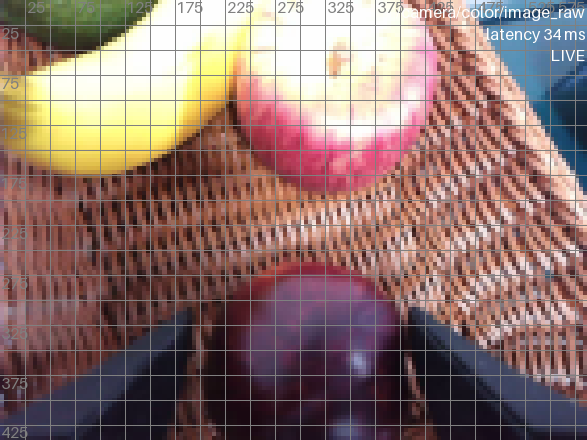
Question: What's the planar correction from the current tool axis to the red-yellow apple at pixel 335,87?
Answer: 10 millimeters right and 64 millimeters up, then it's aligned.

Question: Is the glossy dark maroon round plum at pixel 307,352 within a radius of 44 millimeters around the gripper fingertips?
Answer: Yes

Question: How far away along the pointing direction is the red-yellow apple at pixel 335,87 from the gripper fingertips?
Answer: Still 28 millimeters.

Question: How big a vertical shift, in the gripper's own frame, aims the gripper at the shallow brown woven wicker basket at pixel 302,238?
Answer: Moving 2 millimeters up aligns it.

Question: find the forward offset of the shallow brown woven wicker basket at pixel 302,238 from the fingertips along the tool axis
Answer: 57 millimeters from the fingertips.

